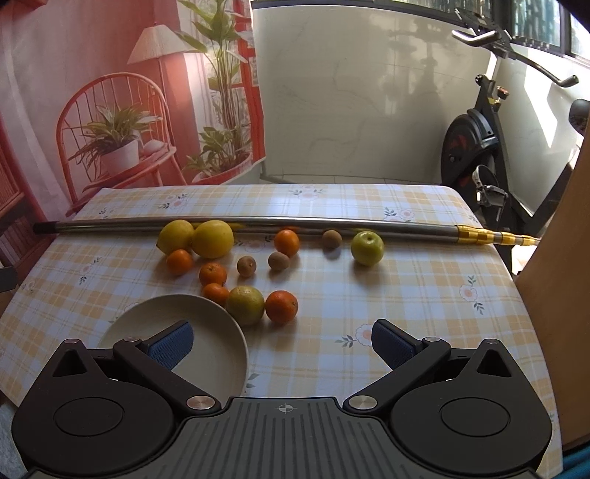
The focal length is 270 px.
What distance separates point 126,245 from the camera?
455 millimetres

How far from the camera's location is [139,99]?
70.2 centimetres

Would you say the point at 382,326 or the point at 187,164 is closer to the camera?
the point at 382,326

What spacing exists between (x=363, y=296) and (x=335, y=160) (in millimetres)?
1287

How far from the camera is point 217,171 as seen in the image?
1.129m

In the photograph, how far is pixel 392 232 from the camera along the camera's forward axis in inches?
15.81

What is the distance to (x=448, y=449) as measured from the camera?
3.7cm

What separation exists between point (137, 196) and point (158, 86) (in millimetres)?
457

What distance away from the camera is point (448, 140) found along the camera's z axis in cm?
111.3

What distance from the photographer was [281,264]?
374mm

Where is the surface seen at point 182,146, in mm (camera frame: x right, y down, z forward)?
(-383, -423, 942)

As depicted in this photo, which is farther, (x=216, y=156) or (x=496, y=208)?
(x=216, y=156)

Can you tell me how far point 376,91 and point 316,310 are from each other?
1.304 m

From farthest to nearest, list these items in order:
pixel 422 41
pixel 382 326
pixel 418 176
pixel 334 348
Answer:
pixel 418 176 > pixel 422 41 > pixel 334 348 > pixel 382 326

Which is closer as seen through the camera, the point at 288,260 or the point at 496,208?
the point at 288,260

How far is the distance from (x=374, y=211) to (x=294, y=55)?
43.28 inches

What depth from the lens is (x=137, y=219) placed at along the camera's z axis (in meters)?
0.467

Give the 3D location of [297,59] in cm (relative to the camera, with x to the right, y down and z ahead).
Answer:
(6.9, -97.6, 109.6)

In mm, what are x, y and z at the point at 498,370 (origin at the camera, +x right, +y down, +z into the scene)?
(68, 35, 61)

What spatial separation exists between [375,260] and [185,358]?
0.272 metres

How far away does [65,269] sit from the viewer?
0.419 metres

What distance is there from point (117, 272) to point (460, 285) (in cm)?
54.1

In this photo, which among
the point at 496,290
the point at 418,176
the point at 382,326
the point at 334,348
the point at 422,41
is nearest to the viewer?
the point at 382,326
